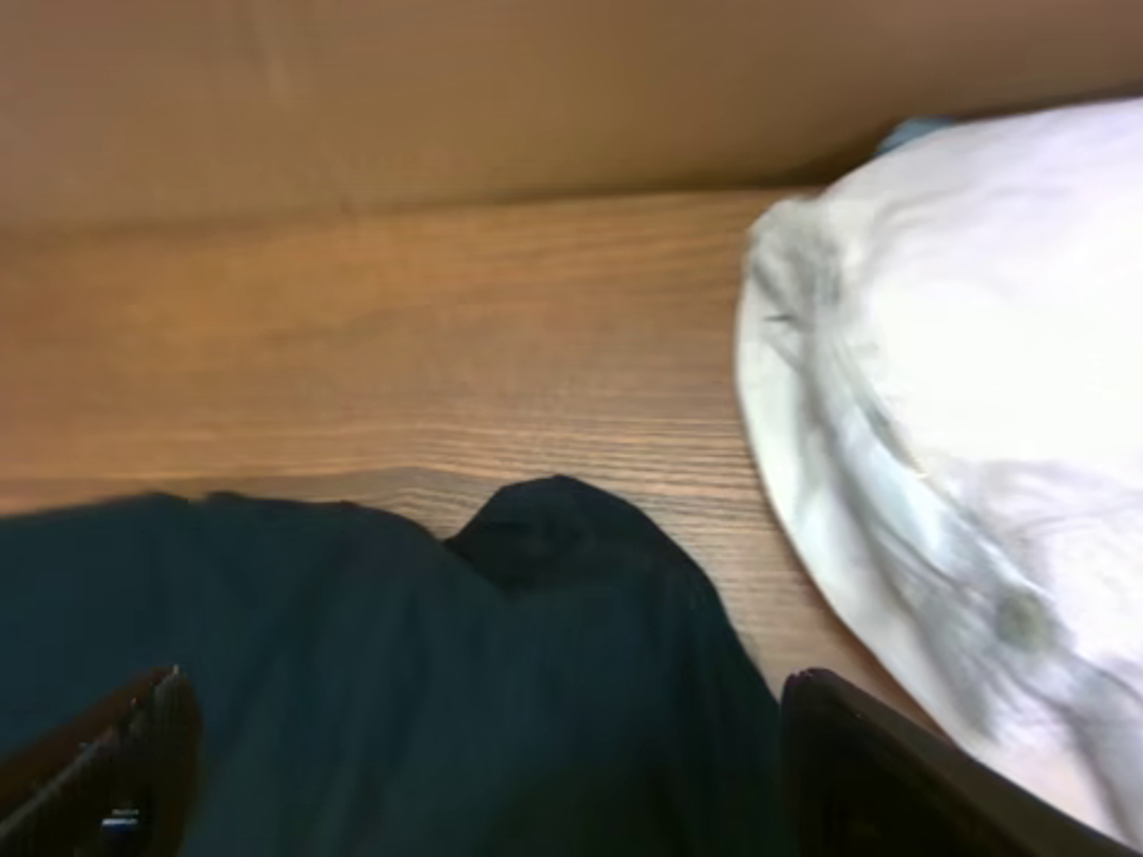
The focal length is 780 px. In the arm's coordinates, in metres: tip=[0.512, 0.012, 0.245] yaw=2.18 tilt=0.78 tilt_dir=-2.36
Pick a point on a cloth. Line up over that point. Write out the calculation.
Cloth: at (998, 324)
Going straight down, the gripper lands at: (583, 700)
Offset right in the picture: about 0.147 m
Offset up in the picture: about 0.120 m
Picture right, in the arm's axes = (cos(yaw), sin(yaw)) = (cos(2.18), sin(2.18)) = (-0.572, 0.820)
Picture up, in the arm's axes = (-sin(yaw), cos(yaw)) = (-0.820, -0.572)
Move = offset right * picture right + offset up * picture up = 0.147 * (-0.572, 0.820) + 0.120 * (-0.820, -0.572) = (-0.182, 0.052) m
Target = tip + move = (0.512, 0.012) + (-0.182, 0.052) = (0.330, 0.064) m
Length of the move = sqrt((-0.182)^2 + 0.052^2) = 0.189 m
Lined up to begin with (within 0.02 m)? 0.189 >= 0.02, so no
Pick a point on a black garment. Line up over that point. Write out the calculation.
Black garment: at (484, 693)
Going straight down, the gripper lands at: (583, 700)
Offset right in the picture: about -0.042 m
Offset up in the picture: about 0.003 m
Picture right, in the arm's axes = (cos(yaw), sin(yaw)) = (cos(2.18), sin(2.18)) = (-0.572, 0.820)
Picture up, in the arm's axes = (-sin(yaw), cos(yaw)) = (-0.820, -0.572)
Move = offset right * picture right + offset up * picture up = -0.042 * (-0.572, 0.820) + 0.003 * (-0.820, -0.572) = (0.022, -0.036) m
Target = tip + move = (0.512, 0.012) + (0.022, -0.036) = (0.534, -0.024) m
Length of the move = sqrt(0.022^2 + (-0.036)^2) = 0.042 m
Lined up to begin with (within 0.02 m)? 0.042 >= 0.02, so no
